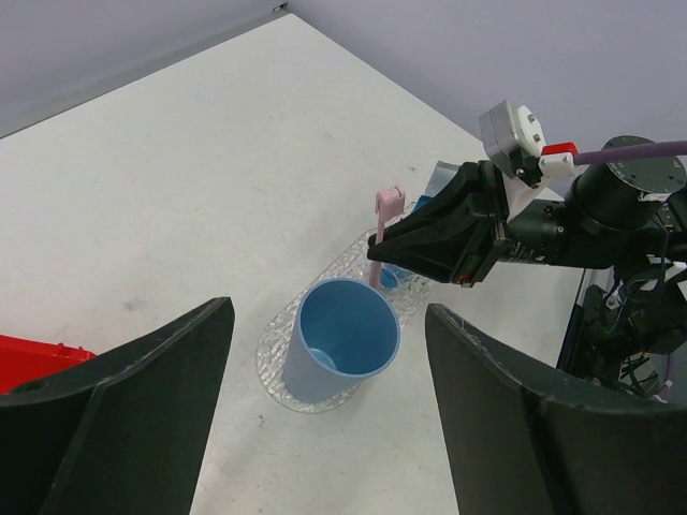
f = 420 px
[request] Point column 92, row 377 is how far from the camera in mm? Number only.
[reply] 79
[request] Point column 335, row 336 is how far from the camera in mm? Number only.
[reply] 427
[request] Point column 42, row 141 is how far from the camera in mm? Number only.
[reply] 491
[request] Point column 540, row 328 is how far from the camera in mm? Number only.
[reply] 578
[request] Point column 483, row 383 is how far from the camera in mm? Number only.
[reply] 88
